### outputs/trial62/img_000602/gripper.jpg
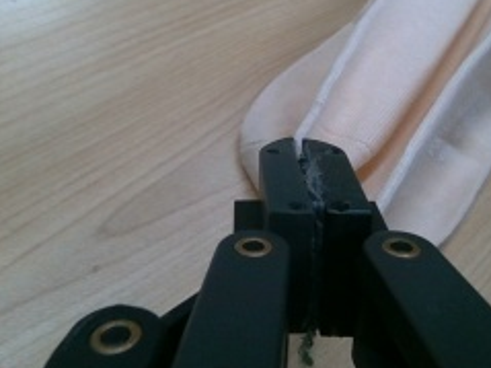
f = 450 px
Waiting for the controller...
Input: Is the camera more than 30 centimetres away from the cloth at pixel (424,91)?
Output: no
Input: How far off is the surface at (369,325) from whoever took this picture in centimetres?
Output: The surface at (369,325) appears at a camera distance of 7.4 centimetres.
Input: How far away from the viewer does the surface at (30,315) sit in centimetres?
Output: Relative to the camera, the surface at (30,315) sits at a depth of 11.8 centimetres.
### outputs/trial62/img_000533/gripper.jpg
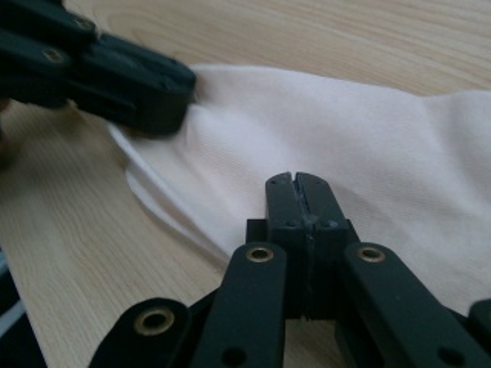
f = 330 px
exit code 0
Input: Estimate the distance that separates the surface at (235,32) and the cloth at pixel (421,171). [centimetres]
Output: The distance of the surface at (235,32) from the cloth at pixel (421,171) is about 12.8 centimetres.
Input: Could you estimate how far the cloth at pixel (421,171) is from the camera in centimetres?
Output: The camera's distance to the cloth at pixel (421,171) comes out to 10.4 centimetres.
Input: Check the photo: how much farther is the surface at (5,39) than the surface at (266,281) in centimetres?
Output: In this image, the surface at (5,39) is behind the surface at (266,281) by roughly 5.5 centimetres.
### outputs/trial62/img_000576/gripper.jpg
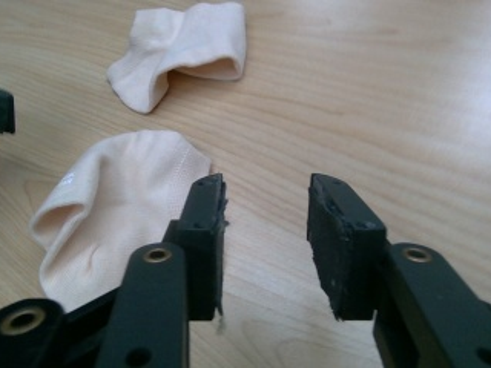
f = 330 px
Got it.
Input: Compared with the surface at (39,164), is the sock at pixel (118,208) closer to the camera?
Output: yes
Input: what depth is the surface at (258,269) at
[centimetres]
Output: The image puts the surface at (258,269) at a depth of 14.6 centimetres.
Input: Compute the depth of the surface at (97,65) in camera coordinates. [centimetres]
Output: The camera is separated from the surface at (97,65) by 26.9 centimetres.
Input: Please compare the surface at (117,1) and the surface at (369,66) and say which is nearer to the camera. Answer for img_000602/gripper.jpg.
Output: For the surface at (117,1) versus the surface at (369,66), closer to the camera is the surface at (369,66).
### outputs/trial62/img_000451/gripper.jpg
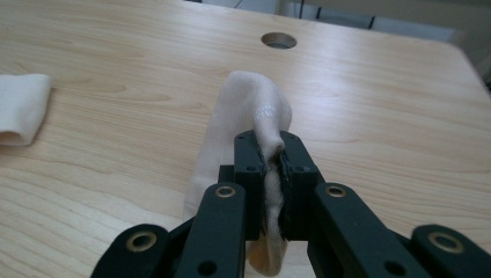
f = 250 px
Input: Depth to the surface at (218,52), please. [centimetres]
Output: In camera coordinates, the surface at (218,52) has a depth of 31.7 centimetres.
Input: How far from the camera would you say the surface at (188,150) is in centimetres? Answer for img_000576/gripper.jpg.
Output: The distance between the lens and the surface at (188,150) is 18.2 centimetres.
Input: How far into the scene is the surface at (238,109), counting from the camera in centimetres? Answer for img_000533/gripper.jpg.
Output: The surface at (238,109) sits 13.4 centimetres from the camera.
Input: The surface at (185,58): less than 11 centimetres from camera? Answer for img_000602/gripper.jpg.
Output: no
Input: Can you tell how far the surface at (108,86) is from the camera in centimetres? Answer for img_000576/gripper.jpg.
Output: The range from the camera to the surface at (108,86) is 24.9 centimetres.
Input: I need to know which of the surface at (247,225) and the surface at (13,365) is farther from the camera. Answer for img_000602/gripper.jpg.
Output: Out of the surface at (247,225) and the surface at (13,365), the one further from the camera is the surface at (13,365).
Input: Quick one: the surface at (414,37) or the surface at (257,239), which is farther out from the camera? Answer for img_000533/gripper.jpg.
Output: Between the surface at (414,37) and the surface at (257,239), the one that lies farther from the camera is the surface at (414,37).
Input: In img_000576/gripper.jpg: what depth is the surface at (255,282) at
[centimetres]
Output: Looking through the camera, the surface at (255,282) is about 14.3 centimetres away.
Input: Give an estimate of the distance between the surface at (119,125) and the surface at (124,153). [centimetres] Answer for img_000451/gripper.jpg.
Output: The surface at (119,125) and the surface at (124,153) sit about 3.4 centimetres from each other.
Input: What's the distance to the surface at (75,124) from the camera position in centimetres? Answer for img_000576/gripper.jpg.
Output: As far as I can tell, the surface at (75,124) is 22.6 centimetres from the camera.
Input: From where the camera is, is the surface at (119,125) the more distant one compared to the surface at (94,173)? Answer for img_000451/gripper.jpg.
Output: yes
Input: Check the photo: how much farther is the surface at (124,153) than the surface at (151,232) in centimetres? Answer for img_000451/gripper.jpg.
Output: The distance from the camera to the surface at (124,153) exceeds that to the surface at (151,232) by 14.3 centimetres.
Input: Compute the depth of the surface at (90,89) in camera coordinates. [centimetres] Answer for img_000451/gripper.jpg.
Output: The range from the camera to the surface at (90,89) is 25.4 centimetres.
